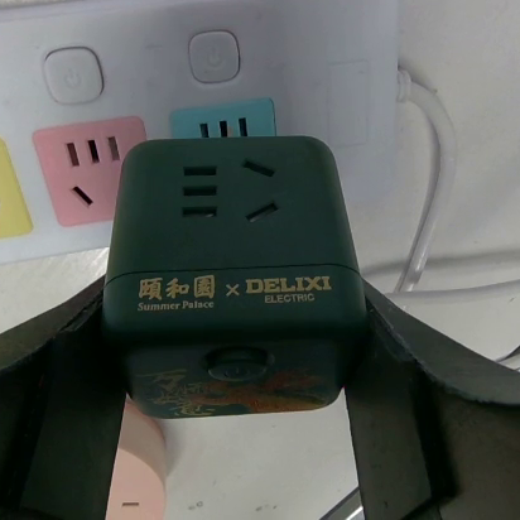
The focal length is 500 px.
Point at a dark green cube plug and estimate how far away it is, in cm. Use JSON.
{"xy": [236, 317], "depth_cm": 9.8}
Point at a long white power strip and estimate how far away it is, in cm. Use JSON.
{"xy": [4, 116], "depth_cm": 14.5}
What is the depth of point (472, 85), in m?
0.203
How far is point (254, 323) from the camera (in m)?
0.098
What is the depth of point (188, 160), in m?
0.123
